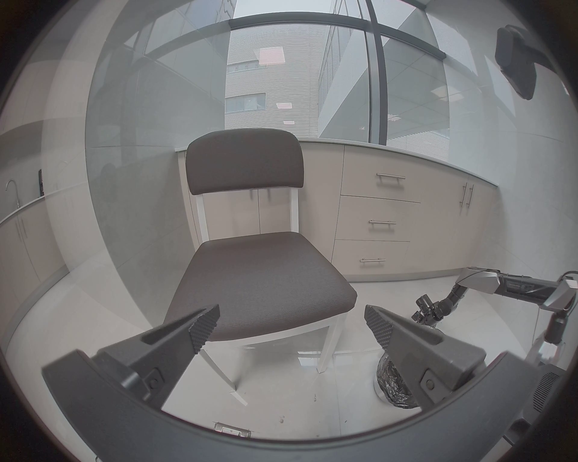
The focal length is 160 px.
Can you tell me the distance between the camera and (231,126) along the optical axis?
43.81 inches

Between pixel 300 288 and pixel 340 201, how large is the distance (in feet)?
1.689

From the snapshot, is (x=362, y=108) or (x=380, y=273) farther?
(x=362, y=108)

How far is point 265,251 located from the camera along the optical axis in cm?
43.3

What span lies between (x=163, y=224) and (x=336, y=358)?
37.05 inches

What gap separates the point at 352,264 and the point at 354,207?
0.331 m

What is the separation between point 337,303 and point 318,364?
1.238 ft

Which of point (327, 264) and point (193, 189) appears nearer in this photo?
point (327, 264)

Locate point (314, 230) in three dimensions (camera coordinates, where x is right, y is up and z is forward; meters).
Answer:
(0.125, 0.005, 0.756)

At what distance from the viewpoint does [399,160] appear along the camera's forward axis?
0.584m

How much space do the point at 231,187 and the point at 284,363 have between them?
26.90 inches

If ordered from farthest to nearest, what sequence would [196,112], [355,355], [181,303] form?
[196,112]
[355,355]
[181,303]

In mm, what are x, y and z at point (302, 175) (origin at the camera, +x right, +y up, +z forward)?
(47, 195, 523)

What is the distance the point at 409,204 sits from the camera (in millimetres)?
658

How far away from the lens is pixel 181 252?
0.719 metres

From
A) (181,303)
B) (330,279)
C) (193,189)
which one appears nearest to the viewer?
(181,303)

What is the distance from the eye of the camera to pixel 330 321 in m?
0.302

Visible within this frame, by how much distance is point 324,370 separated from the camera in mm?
451

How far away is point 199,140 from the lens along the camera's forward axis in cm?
40.0

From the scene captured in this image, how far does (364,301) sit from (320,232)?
1.598 ft

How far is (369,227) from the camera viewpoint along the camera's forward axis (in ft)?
2.386

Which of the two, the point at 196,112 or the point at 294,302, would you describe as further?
the point at 196,112

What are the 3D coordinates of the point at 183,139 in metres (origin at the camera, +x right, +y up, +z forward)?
(-0.547, 0.479, 0.643)
